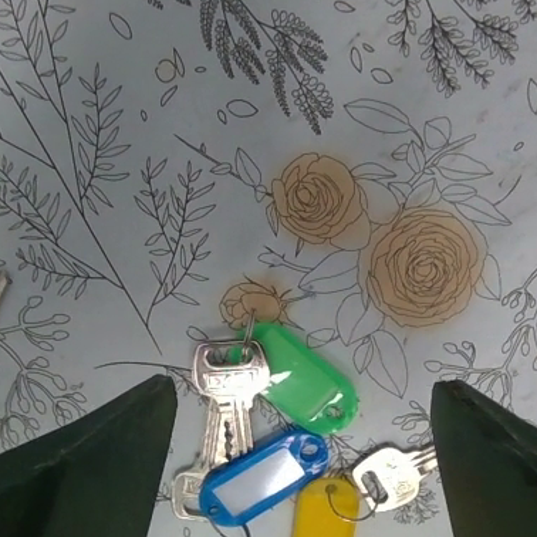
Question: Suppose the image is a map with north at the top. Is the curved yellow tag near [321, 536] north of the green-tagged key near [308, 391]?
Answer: no

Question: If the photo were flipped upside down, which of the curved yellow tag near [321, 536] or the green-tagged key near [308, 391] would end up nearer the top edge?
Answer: the curved yellow tag

